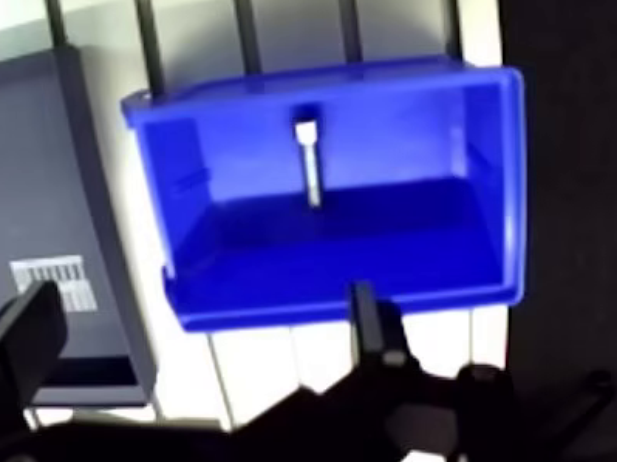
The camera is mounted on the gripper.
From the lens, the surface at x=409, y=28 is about 0.276 meters away.
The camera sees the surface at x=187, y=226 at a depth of 0.298 meters.
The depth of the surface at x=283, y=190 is 0.307 meters.
